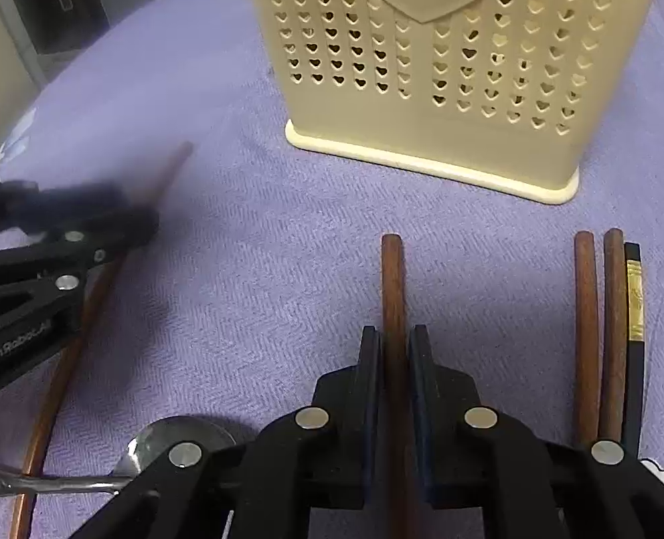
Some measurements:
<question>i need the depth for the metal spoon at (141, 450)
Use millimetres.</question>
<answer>124 millimetres</answer>
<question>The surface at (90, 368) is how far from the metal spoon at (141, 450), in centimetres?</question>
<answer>4.1 centimetres</answer>
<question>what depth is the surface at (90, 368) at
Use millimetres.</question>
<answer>142 millimetres</answer>
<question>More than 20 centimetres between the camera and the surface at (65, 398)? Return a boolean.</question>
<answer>False</answer>
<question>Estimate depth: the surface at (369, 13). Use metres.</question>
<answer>0.110 metres</answer>
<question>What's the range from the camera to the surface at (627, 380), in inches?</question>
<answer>4.1 inches</answer>
